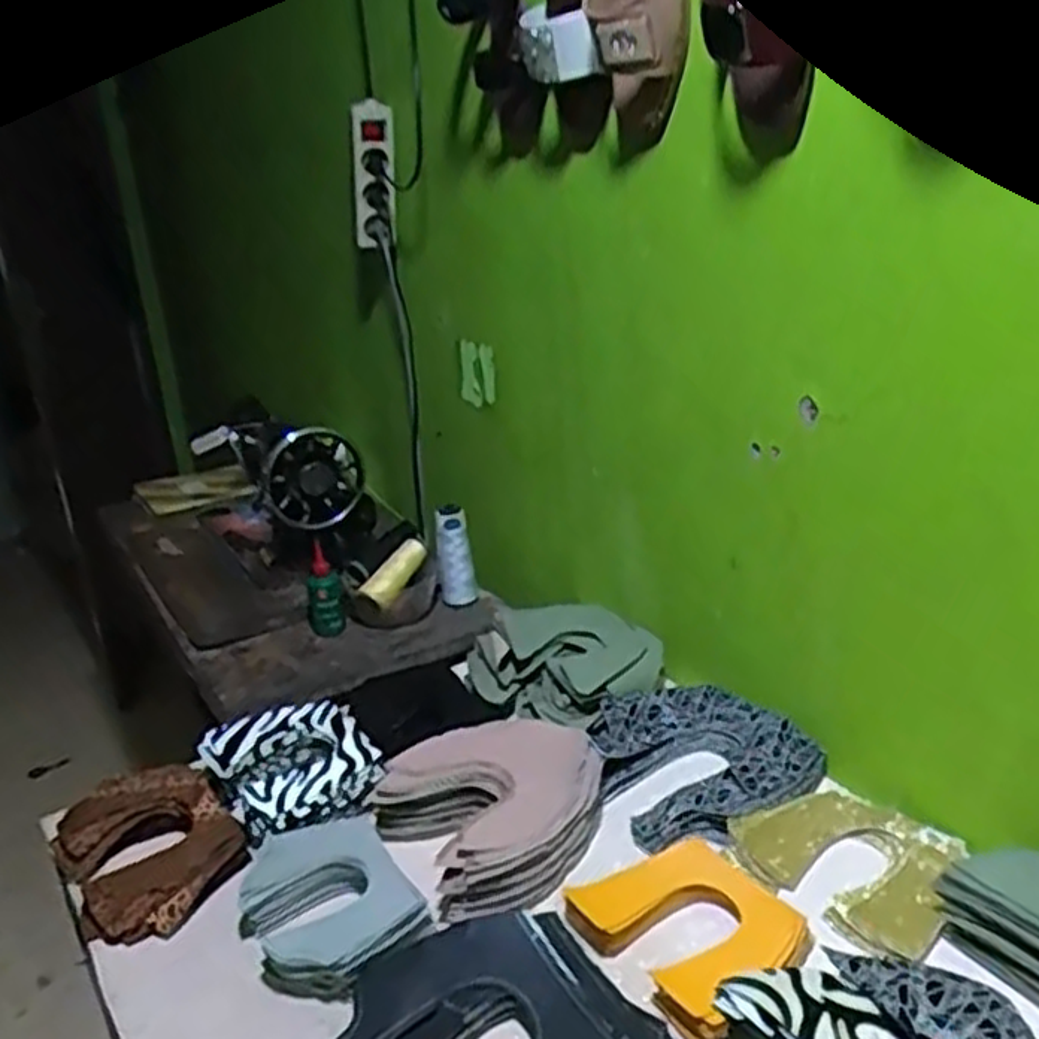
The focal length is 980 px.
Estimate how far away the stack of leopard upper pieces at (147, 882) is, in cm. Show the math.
Endpoints: (84, 931), (238, 823)
Actual span: about 16.4 cm
Span in the image = sqrt((238 - 84)^2 + (931 - 823)^2) = 188 px
Distance from the camera = focal length * actual span / span in the image = 980 * 16.4 / 188 = 85.5 cm
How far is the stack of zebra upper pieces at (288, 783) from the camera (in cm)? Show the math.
Endpoints: (217, 793), (371, 740)
Actual span: about 15.2 cm
Span in the image = sqrt((371 - 217)^2 + (793 - 740)^2) = 163 px
Distance from the camera = focal length * actual span / span in the image = 980 * 15.2 / 163 = 91.4 cm
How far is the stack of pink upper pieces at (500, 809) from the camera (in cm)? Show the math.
Endpoints: (372, 806), (602, 806)
Actual span: about 19.9 cm
Span in the image = 602 - 372 = 230 px
Distance from the camera = focal length * actual span / span in the image = 980 * 19.9 / 230 = 84.8 cm
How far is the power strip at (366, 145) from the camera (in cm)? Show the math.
Endpoints: (369, 97), (374, 249)
Actual span: about 19.8 cm
Span in the image = sqrt((374 - 369)^2 + (249 - 97)^2) = 152 px
Distance from the camera = focal length * actual span / span in the image = 980 * 19.8 / 152 = 127.7 cm
